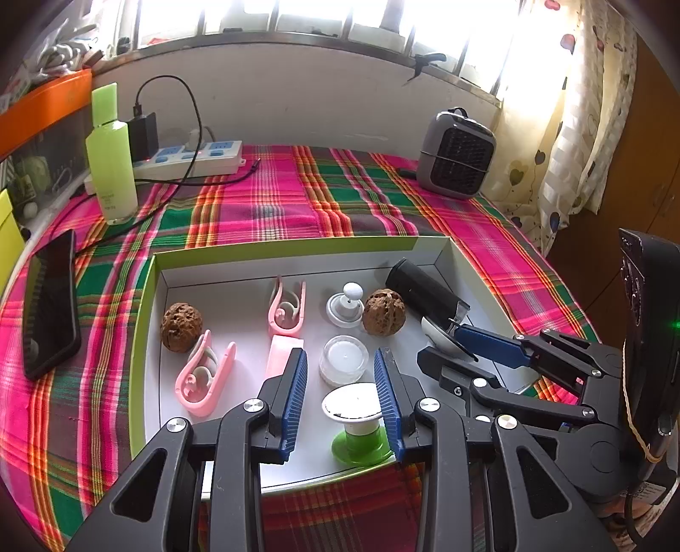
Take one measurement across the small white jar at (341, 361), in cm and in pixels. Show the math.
Actual size ≈ 2.6 cm
Edge pixels: (321, 356), (365, 367)
Size in pixels = √((365 - 321)² + (367 - 356)²) = 45 px
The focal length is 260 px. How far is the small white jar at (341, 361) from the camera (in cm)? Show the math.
Distance = focal length × actual size / size in pixels = 260 × 2.6 / 45 = 15.0 cm
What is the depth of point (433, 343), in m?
0.17
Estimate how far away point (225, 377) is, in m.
0.13
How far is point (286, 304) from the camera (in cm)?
16.3
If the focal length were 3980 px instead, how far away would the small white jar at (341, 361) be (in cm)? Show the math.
Distance = focal length × actual size / size in pixels = 3980 × 2.6 / 45 = 230.0 cm
